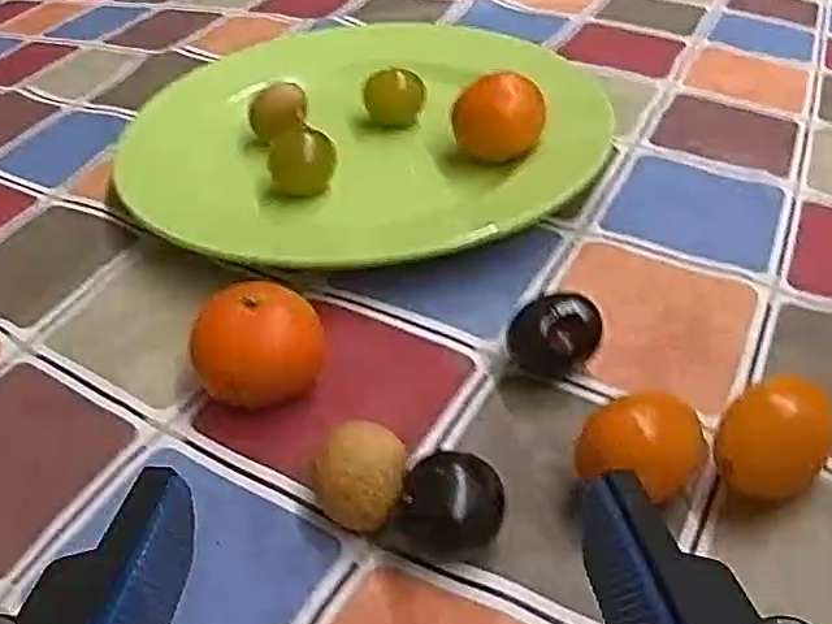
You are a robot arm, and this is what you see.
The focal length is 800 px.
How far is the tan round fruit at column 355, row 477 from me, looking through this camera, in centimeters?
19.3

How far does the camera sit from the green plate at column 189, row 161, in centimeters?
34.5

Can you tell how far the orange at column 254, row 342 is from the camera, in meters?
0.225

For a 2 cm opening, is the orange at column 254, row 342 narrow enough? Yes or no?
no

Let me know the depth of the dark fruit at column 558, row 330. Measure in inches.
9.0

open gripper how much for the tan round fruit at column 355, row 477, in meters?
0.023

